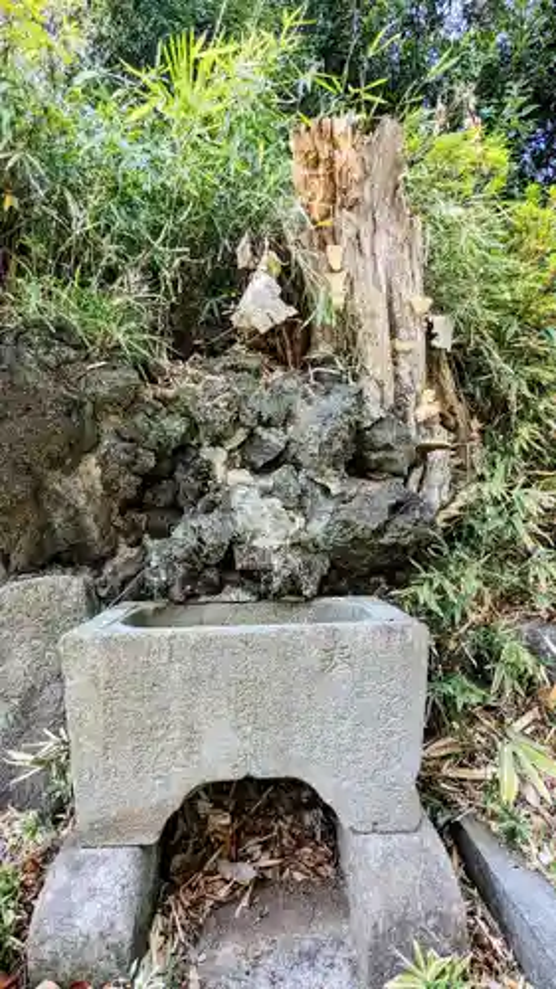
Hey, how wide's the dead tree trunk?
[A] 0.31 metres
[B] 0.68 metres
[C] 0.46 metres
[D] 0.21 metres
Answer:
A
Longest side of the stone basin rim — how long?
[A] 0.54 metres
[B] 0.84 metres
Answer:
B
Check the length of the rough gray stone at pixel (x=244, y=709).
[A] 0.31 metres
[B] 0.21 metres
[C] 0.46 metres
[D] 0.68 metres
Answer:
D
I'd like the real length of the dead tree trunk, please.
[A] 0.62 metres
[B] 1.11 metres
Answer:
B
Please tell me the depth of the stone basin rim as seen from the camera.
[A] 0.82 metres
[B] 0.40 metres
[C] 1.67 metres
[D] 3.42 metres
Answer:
C
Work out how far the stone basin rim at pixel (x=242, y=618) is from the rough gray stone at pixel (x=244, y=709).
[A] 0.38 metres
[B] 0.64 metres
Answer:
A
